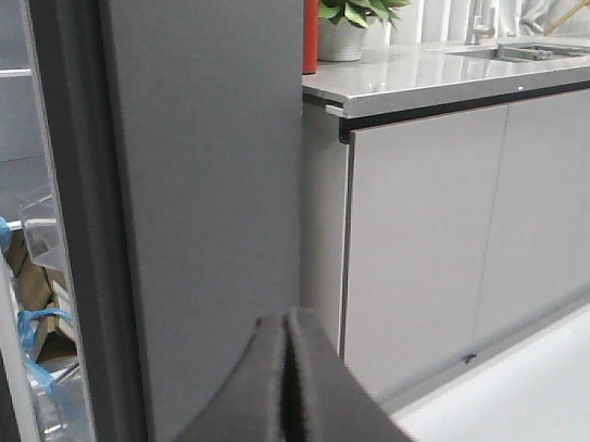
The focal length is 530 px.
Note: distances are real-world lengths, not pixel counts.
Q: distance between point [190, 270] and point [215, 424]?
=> Roughly 717mm in a straight line.
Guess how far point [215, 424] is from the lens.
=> I'd say 74mm.
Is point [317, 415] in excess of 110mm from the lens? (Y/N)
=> N
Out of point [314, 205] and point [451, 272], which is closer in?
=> The closer one is point [314, 205].
